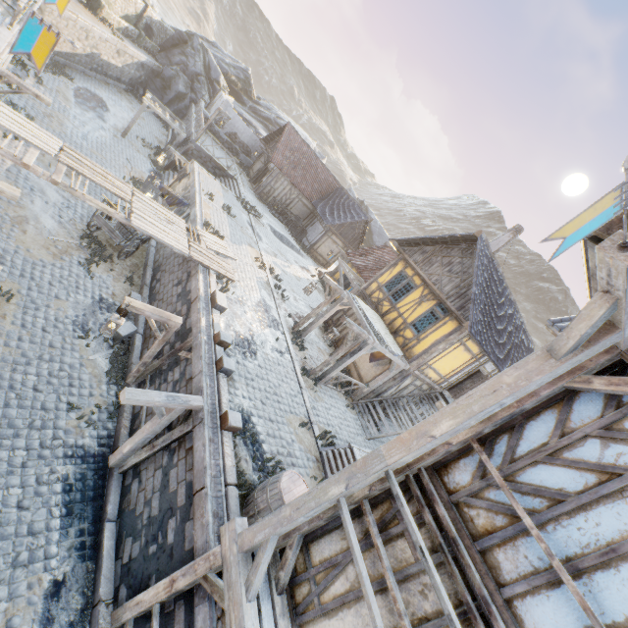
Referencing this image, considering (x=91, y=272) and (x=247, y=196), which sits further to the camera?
(x=247, y=196)

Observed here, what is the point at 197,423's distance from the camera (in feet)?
23.9

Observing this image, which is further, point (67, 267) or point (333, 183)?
point (333, 183)

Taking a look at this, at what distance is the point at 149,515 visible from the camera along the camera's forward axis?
6.84 meters

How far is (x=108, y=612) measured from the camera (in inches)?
236

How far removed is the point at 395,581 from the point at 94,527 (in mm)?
6819

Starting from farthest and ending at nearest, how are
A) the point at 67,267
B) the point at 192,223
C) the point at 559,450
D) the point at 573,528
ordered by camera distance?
1. the point at 192,223
2. the point at 67,267
3. the point at 559,450
4. the point at 573,528

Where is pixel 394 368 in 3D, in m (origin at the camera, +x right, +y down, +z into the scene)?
(3.60, 2.42, 13.98)

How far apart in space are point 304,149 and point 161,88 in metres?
16.6

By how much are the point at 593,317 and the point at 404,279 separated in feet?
44.8

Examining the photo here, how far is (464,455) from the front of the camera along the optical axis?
14.1ft

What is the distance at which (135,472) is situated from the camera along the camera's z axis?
7.78 m

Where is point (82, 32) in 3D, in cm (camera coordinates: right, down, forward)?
(-1602, -1949, 2177)

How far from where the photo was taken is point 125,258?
13.9 m

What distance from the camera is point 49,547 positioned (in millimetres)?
6328

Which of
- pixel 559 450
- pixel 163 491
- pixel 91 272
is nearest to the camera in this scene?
pixel 559 450

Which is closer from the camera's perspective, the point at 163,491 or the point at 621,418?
the point at 621,418

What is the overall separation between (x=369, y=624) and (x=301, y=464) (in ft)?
15.9

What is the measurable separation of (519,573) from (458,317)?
35.5 ft

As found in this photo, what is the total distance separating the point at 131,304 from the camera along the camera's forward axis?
789 centimetres

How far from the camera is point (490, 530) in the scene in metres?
3.79

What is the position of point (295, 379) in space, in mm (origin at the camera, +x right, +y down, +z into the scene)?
(-681, 2447, 11773)

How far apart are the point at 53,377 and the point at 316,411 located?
7946mm
